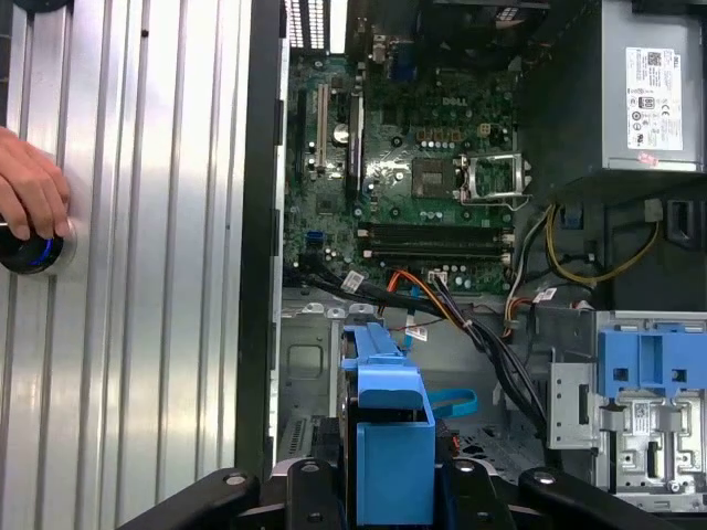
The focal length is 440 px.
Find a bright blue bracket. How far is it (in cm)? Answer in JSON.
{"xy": [661, 359], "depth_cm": 30.2}
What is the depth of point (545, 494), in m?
0.10
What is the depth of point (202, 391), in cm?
45.8
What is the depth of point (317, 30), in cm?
41.3
